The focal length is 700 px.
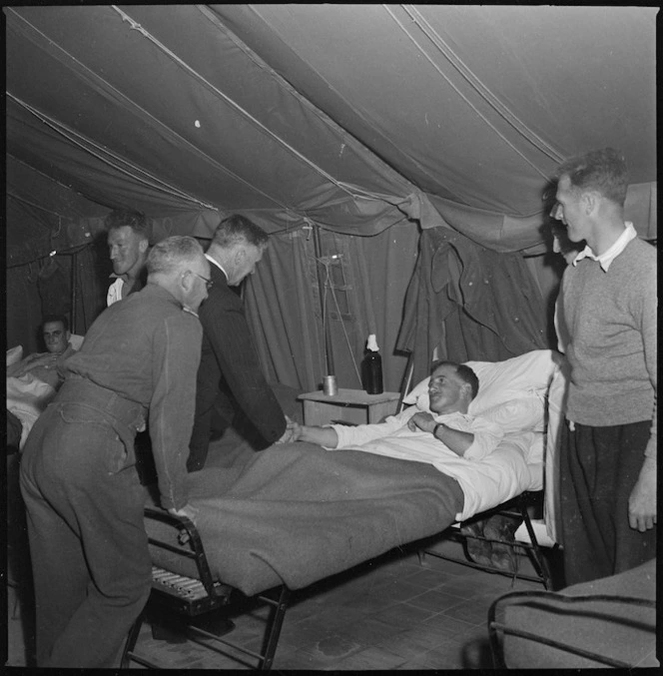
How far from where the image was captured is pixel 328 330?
598 cm

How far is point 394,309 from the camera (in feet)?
18.1

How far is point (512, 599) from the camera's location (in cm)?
218

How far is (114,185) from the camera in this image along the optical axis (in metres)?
6.27

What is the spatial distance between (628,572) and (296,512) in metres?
1.29

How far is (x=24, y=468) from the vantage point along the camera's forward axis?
2.64 meters

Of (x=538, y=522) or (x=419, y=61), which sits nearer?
(x=419, y=61)

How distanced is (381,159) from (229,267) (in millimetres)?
1293

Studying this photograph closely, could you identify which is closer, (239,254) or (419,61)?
(419,61)

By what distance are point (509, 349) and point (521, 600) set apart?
2575mm

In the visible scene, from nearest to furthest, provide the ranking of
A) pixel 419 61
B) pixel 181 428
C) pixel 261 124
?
pixel 181 428, pixel 419 61, pixel 261 124

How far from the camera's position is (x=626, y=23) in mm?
2570

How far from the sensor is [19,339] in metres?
8.62

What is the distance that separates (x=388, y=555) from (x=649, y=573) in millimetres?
2318

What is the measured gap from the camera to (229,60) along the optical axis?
3.81 metres

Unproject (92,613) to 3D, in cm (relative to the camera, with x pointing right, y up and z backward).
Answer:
(-90, -103, -263)

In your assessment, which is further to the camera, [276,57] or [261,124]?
[261,124]

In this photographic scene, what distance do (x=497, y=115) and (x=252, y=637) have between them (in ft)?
9.02

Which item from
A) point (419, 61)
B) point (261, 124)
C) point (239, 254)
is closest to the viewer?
point (419, 61)

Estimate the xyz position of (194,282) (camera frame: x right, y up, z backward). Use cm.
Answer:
(-56, 23, -288)

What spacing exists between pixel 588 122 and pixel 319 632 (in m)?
2.69

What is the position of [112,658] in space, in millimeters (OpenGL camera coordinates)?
(-842, -1231, -2695)

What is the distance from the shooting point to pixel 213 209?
5.97 m
